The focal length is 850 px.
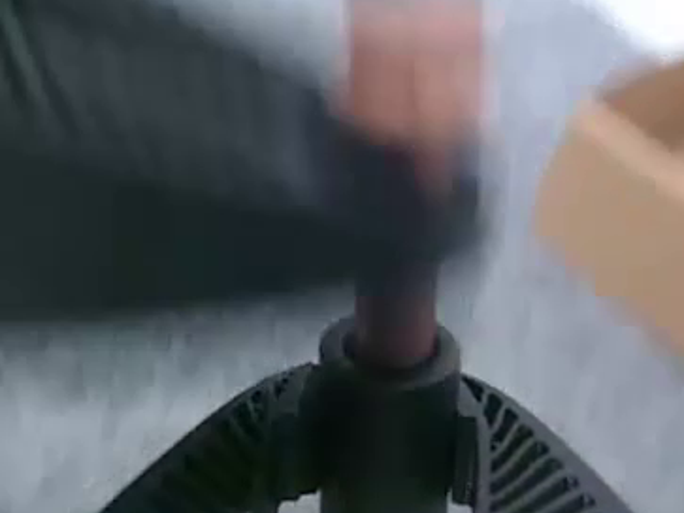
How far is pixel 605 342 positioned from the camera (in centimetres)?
33.0

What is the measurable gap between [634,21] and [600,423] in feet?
1.018

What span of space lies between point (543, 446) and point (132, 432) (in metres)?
0.192

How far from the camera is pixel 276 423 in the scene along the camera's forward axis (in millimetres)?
116

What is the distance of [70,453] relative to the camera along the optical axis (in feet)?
0.881

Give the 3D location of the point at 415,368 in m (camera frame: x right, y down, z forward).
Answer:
(0.010, 0.016, 0.118)

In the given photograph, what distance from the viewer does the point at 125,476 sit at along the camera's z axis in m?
0.266

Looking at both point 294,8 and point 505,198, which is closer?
point 505,198

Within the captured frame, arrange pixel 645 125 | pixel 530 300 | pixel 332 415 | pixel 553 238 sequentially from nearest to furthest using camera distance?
pixel 332 415 → pixel 530 300 → pixel 553 238 → pixel 645 125

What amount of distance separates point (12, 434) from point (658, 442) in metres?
0.216

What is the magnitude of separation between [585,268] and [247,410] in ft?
0.875

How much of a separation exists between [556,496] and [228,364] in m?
0.209

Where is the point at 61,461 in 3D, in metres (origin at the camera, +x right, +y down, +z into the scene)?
(-0.083, 0.061, 0.267)

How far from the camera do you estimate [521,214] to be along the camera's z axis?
0.373 metres

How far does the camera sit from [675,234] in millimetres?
316

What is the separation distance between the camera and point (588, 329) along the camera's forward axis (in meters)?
0.333

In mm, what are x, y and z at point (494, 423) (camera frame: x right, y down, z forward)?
(22, 24, 119)

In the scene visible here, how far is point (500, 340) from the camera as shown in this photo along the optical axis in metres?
0.322

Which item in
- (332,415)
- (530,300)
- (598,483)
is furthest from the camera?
(530,300)

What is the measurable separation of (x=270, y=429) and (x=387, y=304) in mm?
23

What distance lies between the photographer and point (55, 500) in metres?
0.258

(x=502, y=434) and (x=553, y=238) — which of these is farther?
(x=553, y=238)

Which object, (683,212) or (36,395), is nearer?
(36,395)
